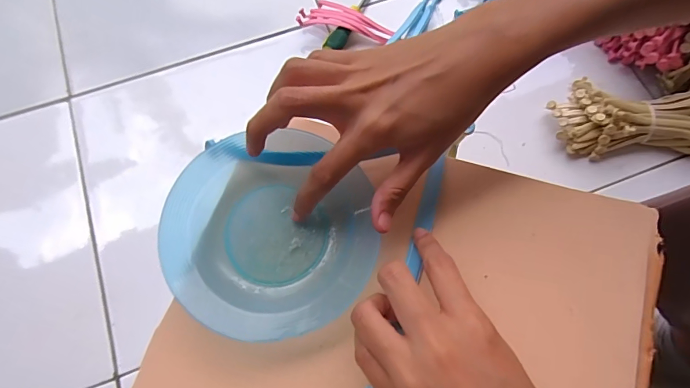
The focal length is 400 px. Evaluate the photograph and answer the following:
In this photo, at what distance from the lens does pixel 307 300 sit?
237 mm

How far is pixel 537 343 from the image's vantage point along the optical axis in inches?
9.37

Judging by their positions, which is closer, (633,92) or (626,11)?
(626,11)

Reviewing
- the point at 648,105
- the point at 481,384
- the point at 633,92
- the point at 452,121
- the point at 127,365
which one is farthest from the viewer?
the point at 633,92

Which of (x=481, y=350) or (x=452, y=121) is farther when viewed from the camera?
(x=452, y=121)

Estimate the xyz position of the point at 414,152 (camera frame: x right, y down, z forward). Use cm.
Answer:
(4.0, -2.4, 22.6)

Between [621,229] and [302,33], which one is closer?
[621,229]

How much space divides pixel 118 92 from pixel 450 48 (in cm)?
51.5

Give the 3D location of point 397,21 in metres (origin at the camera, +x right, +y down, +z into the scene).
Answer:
(0.084, -0.277, 0.634)

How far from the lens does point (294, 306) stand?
0.24 m

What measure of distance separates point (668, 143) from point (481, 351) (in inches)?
20.68

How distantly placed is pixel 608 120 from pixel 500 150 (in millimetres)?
137

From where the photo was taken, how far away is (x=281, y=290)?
244 mm

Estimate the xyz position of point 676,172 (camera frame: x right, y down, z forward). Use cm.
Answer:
(44.7, -2.8, 53.2)

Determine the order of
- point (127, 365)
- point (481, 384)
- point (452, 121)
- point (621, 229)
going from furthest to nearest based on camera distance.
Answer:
point (127, 365) > point (621, 229) > point (452, 121) > point (481, 384)

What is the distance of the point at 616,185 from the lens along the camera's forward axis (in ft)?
1.74

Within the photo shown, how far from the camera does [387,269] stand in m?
0.21

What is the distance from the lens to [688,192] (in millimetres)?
249

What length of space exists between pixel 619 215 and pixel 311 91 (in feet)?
0.70

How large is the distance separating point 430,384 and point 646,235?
183mm

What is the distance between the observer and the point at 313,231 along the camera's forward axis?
261 mm

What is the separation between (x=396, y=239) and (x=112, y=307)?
41.2 cm

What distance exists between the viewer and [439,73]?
8.40 inches
